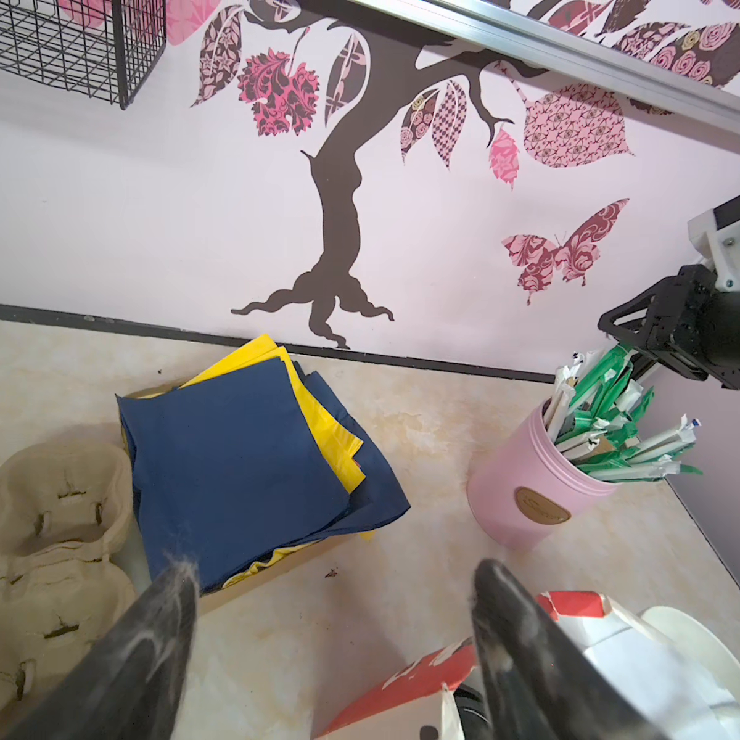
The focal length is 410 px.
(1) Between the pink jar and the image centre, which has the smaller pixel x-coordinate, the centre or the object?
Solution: The centre
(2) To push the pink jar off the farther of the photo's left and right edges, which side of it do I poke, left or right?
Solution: Right
